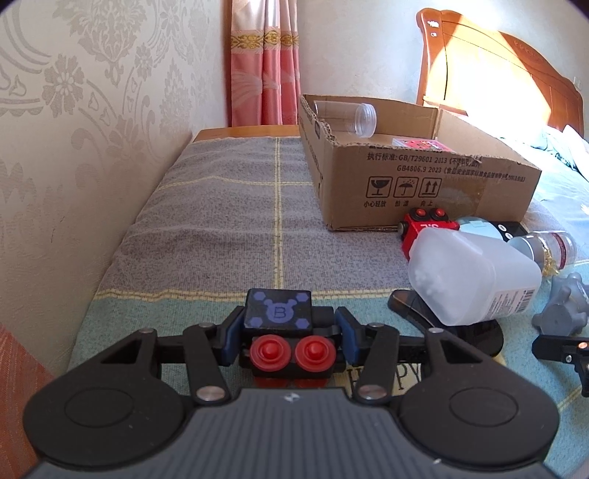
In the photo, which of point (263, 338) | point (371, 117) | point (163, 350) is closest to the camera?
point (163, 350)

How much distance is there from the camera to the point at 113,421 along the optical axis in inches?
1.65

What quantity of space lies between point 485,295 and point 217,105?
74.0 cm

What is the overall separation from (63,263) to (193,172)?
19.8cm

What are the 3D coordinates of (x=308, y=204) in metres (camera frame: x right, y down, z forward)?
(0.016, -0.041, 0.263)

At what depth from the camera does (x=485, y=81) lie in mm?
1018

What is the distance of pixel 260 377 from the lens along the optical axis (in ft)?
0.381

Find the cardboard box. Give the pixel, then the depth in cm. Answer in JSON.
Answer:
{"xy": [423, 184], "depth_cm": 20.1}

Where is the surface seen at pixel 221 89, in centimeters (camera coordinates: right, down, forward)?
(-20.4, -45.9, 68.5)

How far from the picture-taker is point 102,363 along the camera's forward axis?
63 millimetres

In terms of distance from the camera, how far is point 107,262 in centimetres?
19.6

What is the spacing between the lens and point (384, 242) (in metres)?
0.222

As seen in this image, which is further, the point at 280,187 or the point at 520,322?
the point at 280,187

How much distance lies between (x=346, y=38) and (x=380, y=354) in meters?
1.519

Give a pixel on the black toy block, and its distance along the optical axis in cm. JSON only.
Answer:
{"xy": [284, 332], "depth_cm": 12.5}

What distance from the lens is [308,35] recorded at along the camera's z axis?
1.068 meters

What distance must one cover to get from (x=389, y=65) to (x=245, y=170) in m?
1.383

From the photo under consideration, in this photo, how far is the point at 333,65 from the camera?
1185mm

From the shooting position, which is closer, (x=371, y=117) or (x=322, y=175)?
(x=322, y=175)
